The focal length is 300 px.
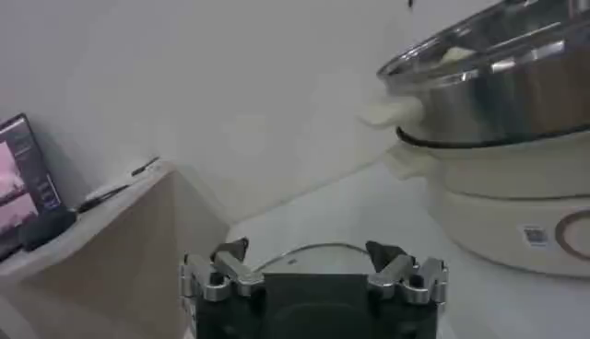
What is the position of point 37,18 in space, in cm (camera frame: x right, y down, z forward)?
(-54.1, -32.0, 64.1)

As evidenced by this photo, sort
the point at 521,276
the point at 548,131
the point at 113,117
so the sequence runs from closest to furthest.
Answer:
the point at 548,131 → the point at 521,276 → the point at 113,117

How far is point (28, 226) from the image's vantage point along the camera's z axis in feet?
1.69

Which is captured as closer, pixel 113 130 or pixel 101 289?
pixel 113 130

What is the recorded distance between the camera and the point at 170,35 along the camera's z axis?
635 millimetres

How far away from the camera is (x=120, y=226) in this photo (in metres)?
0.79

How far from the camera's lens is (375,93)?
650 mm

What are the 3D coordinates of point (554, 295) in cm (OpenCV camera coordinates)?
(23.0, 11.0, 26.7)

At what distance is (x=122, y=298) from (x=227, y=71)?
0.71 m

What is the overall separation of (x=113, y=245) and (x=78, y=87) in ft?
1.34

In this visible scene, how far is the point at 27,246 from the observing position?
1.630 feet

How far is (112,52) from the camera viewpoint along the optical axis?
0.65 m

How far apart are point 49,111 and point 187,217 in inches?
15.99

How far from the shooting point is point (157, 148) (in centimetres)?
72.7

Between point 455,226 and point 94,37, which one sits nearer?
point 455,226

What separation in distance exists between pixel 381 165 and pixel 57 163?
31.03 inches

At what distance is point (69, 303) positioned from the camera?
2.889 ft

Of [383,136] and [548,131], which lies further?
[383,136]

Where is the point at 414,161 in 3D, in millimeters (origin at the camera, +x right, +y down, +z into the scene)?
(118, -8, 297)

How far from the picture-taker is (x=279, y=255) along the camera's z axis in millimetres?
555

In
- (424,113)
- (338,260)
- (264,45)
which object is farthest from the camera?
(264,45)

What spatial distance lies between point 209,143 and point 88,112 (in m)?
0.29

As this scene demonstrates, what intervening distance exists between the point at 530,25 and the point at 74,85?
852mm
